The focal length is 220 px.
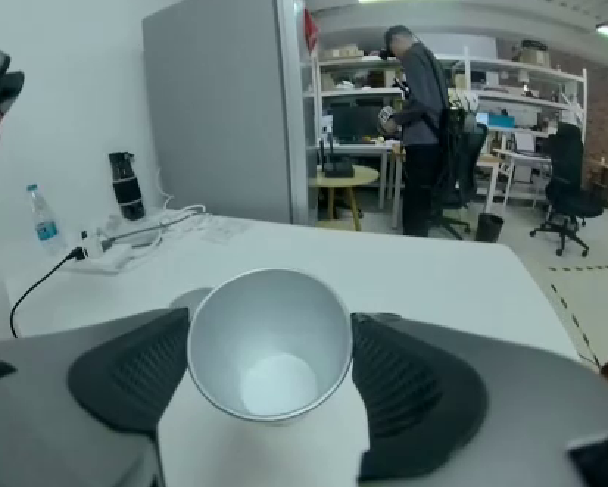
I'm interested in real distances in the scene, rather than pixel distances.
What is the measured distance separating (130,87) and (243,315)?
965mm

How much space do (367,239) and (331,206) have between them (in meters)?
1.274

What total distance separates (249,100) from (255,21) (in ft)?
0.786

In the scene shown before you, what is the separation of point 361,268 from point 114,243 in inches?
23.93

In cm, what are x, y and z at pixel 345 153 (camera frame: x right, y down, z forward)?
(54.1, -110.5, 263.6)

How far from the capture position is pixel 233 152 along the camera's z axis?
636 mm

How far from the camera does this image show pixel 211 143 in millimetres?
629

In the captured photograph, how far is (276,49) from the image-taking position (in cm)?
46.3

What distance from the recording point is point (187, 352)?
0.085m

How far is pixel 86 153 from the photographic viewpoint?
47.4 cm

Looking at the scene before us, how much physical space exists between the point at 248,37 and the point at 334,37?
3327 millimetres

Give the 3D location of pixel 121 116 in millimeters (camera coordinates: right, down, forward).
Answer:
(-657, -442, 552)

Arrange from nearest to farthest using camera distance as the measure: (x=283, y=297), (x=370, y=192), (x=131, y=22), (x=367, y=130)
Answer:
1. (x=283, y=297)
2. (x=131, y=22)
3. (x=367, y=130)
4. (x=370, y=192)

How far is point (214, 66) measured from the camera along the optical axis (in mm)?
498

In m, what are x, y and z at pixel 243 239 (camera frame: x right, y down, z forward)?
(-0.156, -0.009, 0.565)

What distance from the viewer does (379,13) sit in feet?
7.028

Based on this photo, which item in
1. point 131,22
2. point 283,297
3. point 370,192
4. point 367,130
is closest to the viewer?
point 283,297

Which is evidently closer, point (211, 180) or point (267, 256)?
point (267, 256)

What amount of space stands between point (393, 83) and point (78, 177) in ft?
11.623

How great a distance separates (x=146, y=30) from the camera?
42.2 cm

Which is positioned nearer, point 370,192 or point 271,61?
point 271,61

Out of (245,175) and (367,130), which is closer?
(245,175)

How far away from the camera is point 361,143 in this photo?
2.621 meters
